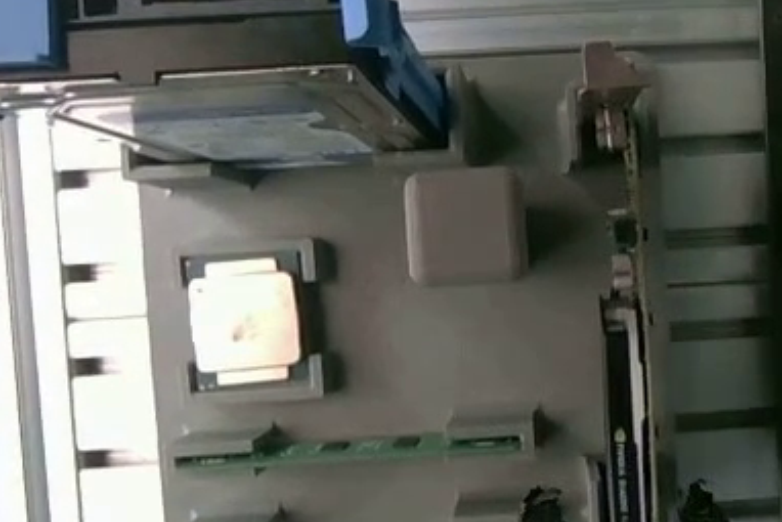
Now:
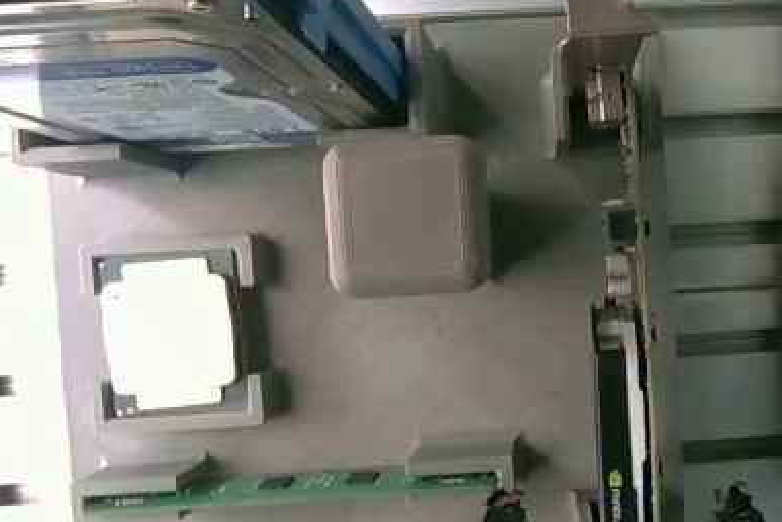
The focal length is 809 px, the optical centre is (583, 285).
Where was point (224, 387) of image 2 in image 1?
[290, 366]
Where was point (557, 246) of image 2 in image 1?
[570, 248]
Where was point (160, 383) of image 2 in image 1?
[237, 363]
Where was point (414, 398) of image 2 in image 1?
[449, 376]
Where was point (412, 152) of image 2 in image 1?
[471, 180]
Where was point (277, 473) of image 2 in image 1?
[334, 439]
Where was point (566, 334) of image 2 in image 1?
[579, 319]
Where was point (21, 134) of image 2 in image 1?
[130, 154]
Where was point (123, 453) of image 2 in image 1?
[204, 422]
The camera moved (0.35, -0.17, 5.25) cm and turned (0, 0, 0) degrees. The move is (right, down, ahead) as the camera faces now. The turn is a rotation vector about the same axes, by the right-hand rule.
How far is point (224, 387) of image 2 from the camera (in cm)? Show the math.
Match in image 1: (290, 366)
Lens distortion: small
Corrected for the turn = (290, 366) rotated by (0, 0, 0) degrees = (290, 366)
Parallax in x = 290 − 224 = 66 px
Pixels from centre = 290 − 583 = -293 px
Depth = (focal length × move right − pixels from centre × move ahead) / parallax = (809 × 0.35 − (-293) × 5.25) / 66 = (283.15 − (-1538.25)) / 66 = 1821.4 / 66 = 27.6 cm
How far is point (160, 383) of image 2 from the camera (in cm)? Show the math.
Match in image 1: (237, 363)
Lens distortion: small
Corrected for the turn = (237, 363) rotated by (0, 0, 0) degrees = (237, 363)
Parallax in x = 237 − 160 = 77 px
Pixels from centre = 237 − 583 = -346 px
Depth = (focal length × move right − pixels from centre × move ahead) / parallax = (809 × 0.35 − (-346) × 5.25) / 77 = (283.15 − (-1816.5)) / 77 = 2099.65 / 77 = 27.3 cm
